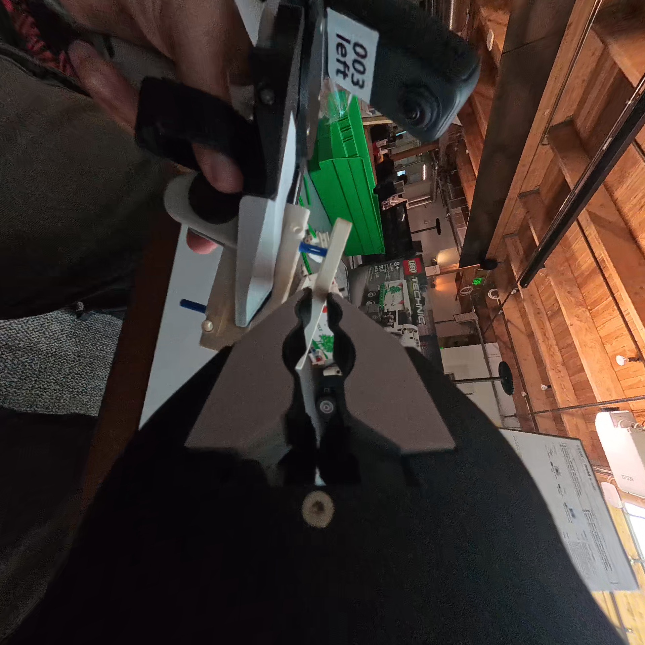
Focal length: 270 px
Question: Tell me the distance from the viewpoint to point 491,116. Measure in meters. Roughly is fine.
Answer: 3.82 m, roughly.

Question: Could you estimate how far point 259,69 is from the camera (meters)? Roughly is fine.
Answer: Close to 0.11 m.

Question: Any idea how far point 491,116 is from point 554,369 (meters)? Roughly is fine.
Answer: Roughly 4.36 m.

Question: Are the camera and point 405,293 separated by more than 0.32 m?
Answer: Yes

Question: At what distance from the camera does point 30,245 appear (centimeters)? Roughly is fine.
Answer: It's about 21 cm away.

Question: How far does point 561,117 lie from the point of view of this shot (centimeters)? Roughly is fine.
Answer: It's 381 cm away.

